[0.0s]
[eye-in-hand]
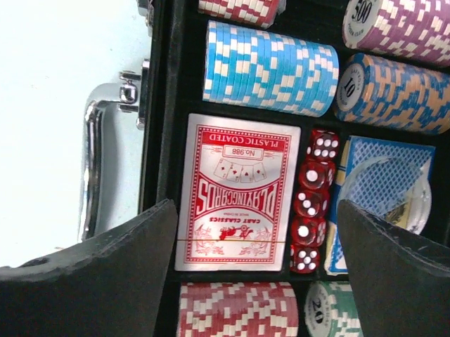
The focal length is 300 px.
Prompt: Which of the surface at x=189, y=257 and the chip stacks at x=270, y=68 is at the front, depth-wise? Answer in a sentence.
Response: The chip stacks at x=270, y=68 are closer.

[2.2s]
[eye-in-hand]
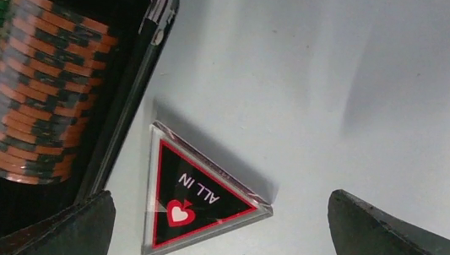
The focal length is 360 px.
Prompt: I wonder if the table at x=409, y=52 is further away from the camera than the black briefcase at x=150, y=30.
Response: Yes.

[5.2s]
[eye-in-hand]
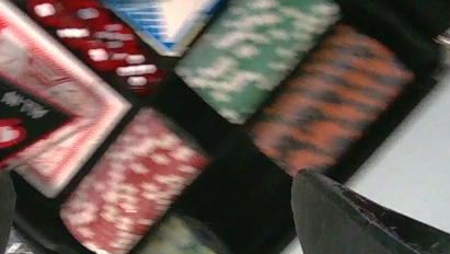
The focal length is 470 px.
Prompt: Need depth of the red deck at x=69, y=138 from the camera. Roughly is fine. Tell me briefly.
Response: 23 centimeters, roughly.

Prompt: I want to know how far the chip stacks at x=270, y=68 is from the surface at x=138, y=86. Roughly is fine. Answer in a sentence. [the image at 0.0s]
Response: My estimate is 6 centimeters.

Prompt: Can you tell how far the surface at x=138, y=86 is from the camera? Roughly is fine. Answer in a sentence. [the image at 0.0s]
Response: The surface at x=138, y=86 sits about 15 centimeters away.

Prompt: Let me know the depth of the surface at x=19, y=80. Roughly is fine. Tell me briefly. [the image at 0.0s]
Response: 17 centimeters, roughly.

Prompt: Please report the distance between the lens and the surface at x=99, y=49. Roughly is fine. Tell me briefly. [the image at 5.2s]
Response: About 23 centimeters from the camera.

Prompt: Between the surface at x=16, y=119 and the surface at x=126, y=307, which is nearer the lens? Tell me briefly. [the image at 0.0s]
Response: Going with the surface at x=126, y=307.

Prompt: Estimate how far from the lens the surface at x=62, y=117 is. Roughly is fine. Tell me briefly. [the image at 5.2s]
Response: Roughly 22 centimeters.

